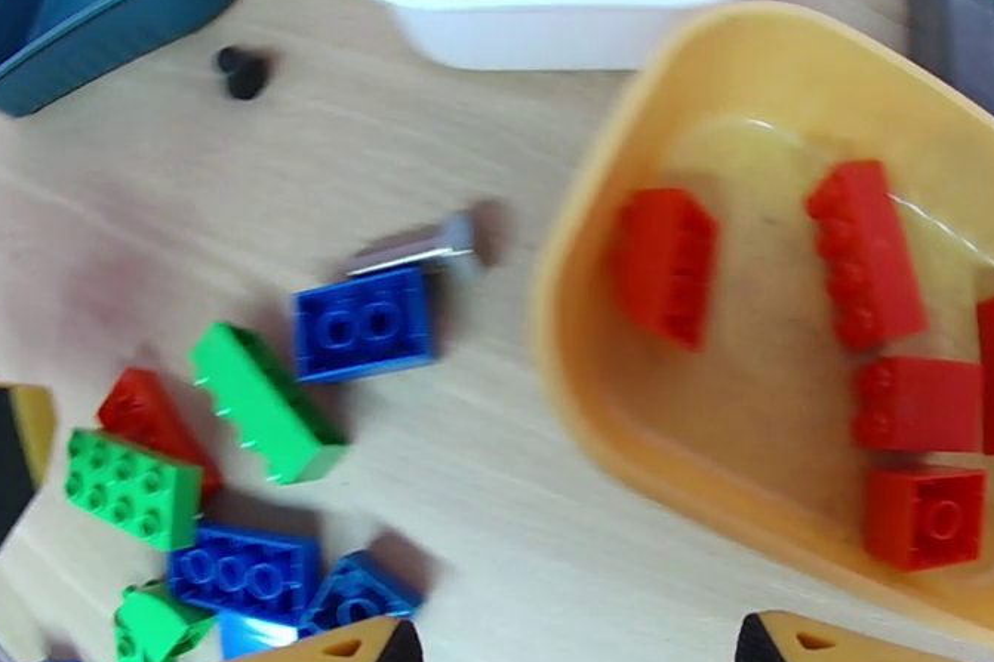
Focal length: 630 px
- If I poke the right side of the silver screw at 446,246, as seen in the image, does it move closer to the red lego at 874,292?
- No.
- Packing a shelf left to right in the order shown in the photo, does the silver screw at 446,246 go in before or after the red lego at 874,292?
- Before.
